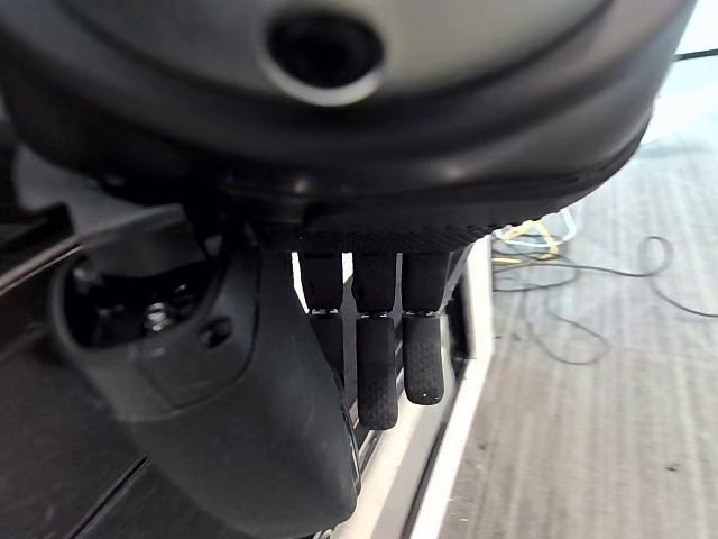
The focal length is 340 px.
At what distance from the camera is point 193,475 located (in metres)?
0.069

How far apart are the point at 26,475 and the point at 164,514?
0.066m

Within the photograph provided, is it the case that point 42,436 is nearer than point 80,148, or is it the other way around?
point 80,148

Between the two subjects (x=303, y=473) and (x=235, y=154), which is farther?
(x=303, y=473)

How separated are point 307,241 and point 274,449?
0.146 ft

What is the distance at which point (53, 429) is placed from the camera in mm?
132

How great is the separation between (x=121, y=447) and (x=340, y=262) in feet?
0.425

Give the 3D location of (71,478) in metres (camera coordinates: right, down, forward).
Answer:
(-0.118, 0.081, 0.139)

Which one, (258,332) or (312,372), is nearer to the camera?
(258,332)

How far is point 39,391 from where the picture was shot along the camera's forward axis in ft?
0.412

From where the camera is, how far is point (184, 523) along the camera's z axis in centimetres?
17.5

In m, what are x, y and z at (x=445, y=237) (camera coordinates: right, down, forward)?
(0.021, -0.011, 0.083)

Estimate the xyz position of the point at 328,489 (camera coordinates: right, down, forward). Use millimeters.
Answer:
(-8, 56, 92)

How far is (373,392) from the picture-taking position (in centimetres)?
13.4

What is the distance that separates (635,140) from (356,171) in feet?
0.170

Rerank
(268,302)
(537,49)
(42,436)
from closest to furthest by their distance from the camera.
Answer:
(537,49) → (268,302) → (42,436)

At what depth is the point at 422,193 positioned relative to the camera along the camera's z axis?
6.0cm

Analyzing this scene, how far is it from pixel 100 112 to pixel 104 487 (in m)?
0.172

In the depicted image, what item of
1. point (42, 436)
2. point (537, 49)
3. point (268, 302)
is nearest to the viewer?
point (537, 49)

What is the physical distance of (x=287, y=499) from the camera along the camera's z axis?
0.279ft

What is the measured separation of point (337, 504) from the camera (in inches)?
3.86

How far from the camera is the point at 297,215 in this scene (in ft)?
0.201

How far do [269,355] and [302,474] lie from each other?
37 millimetres
